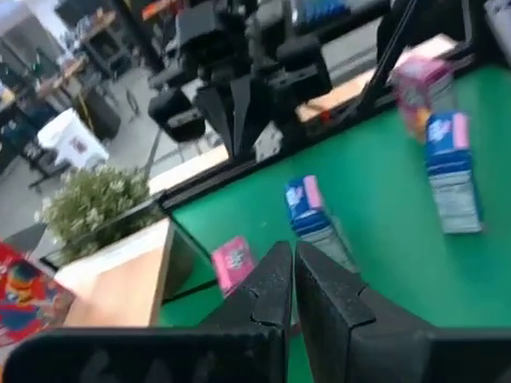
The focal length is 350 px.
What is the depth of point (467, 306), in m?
0.343
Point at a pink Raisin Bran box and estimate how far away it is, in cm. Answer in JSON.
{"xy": [422, 76], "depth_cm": 43.9}
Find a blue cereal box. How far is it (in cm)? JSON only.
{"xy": [448, 150], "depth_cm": 33.0}
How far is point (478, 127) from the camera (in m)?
0.500
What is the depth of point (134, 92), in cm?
462.3
